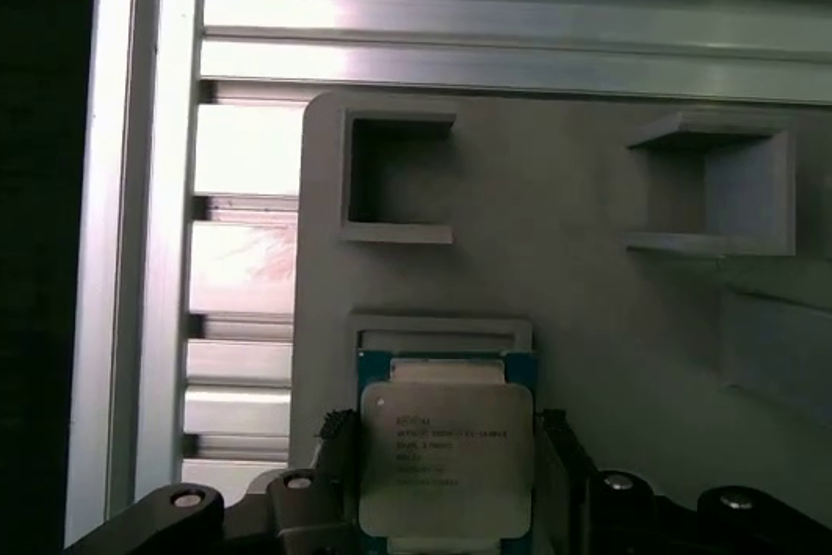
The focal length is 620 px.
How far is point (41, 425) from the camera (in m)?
1.009
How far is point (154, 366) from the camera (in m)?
0.208
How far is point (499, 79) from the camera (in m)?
0.214
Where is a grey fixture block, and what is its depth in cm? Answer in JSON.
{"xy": [716, 168], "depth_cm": 19.8}
